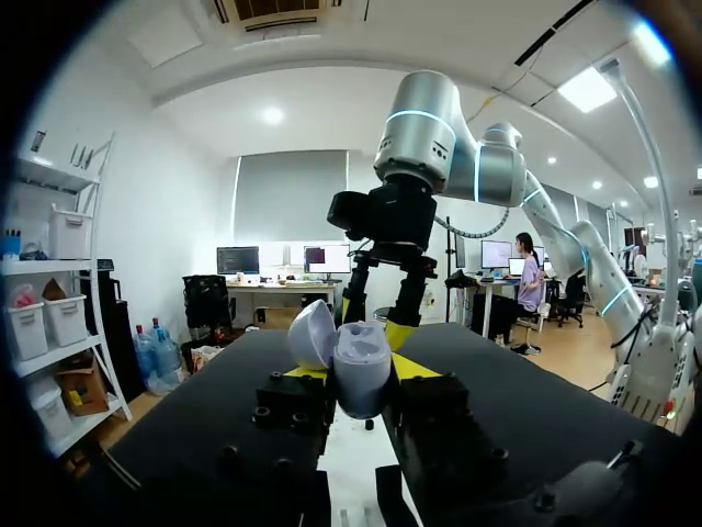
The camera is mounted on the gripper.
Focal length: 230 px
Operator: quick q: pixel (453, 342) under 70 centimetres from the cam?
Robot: Yes
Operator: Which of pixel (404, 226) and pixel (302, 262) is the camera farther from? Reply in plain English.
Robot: Of pixel (404, 226) and pixel (302, 262), the one farther from the camera is pixel (302, 262).
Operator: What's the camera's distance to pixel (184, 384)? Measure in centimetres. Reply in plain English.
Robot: The distance between the camera and pixel (184, 384) comes out to 27.8 centimetres.
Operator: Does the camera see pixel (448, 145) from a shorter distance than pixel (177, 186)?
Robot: Yes
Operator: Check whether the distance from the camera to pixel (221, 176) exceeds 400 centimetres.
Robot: No
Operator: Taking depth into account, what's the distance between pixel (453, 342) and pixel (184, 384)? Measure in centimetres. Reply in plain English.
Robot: Taking depth into account, pixel (453, 342) and pixel (184, 384) are 60.7 centimetres apart.
